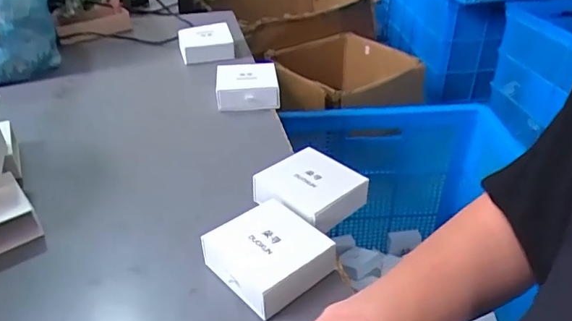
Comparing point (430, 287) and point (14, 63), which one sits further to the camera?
point (14, 63)

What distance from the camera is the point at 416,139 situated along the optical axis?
127.4 centimetres

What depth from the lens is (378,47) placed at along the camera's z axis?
209.0 centimetres

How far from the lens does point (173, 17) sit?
113.3cm

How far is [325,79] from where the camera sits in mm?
2293

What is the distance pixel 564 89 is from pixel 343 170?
6.336 feet

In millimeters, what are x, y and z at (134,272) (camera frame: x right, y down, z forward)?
(-151, 111, 482)

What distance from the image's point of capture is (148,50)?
101.5cm

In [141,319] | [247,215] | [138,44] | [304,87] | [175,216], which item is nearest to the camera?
[141,319]

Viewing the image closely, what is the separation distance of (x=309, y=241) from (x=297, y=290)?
0.153 ft

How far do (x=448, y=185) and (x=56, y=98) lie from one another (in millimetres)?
1030

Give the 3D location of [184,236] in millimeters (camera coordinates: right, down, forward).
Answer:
(-107, 80, 513)

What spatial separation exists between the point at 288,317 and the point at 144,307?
0.133m

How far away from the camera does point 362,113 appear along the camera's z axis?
1.226 metres

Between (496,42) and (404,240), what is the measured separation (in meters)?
1.520

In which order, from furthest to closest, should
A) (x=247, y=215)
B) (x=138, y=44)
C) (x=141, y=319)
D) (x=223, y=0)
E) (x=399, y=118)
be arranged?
1. (x=223, y=0)
2. (x=399, y=118)
3. (x=138, y=44)
4. (x=247, y=215)
5. (x=141, y=319)

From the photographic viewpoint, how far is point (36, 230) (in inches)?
20.34

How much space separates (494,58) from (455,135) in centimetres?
143.1

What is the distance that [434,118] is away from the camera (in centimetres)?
124.6

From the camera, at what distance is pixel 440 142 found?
128.8 centimetres

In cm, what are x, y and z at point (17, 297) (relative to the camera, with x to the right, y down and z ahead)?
(-25.1, 12.8, 45.4)

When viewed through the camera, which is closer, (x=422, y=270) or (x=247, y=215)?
(x=422, y=270)

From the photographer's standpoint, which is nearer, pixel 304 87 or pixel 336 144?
pixel 336 144
